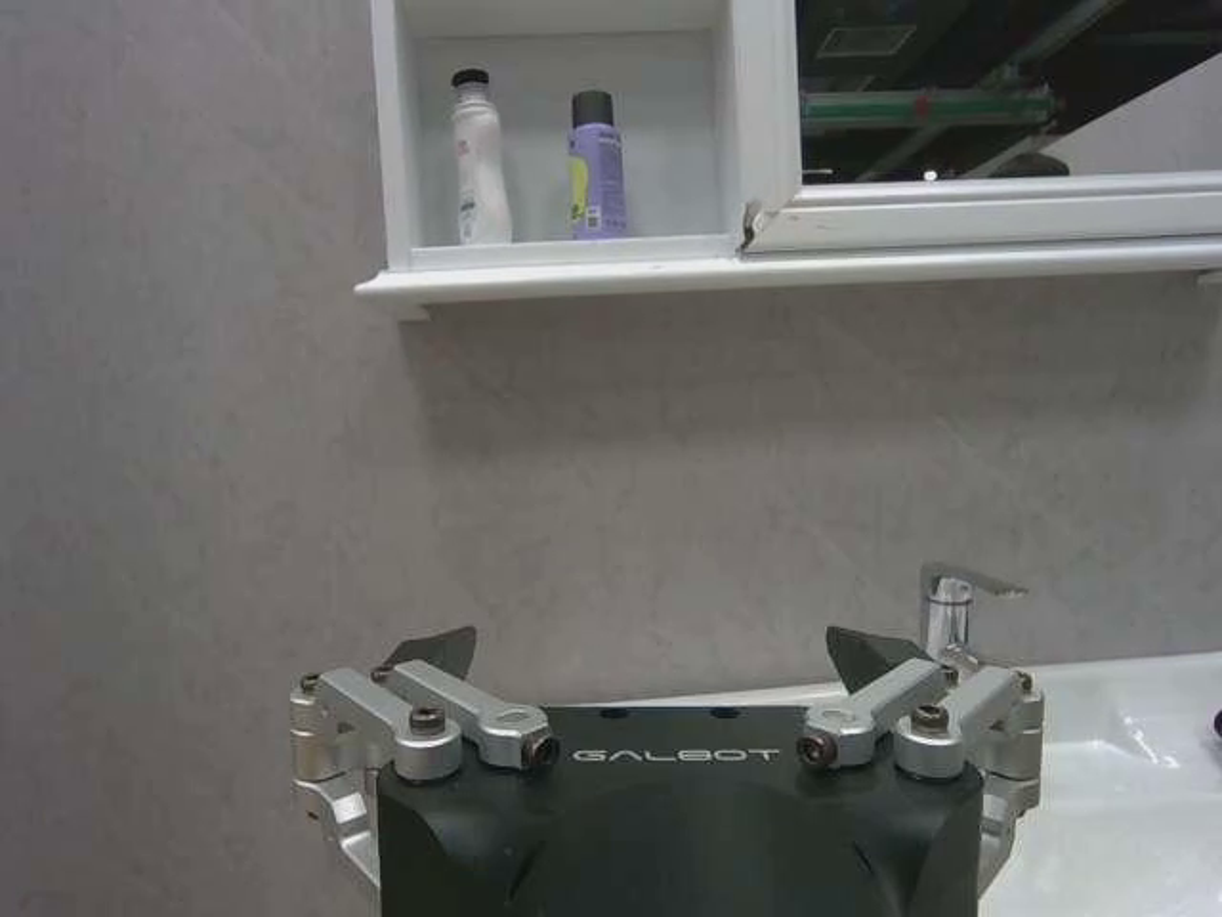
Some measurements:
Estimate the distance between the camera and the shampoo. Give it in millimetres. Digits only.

597

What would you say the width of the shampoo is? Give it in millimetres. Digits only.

42

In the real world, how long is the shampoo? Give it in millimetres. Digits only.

120

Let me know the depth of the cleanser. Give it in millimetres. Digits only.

609

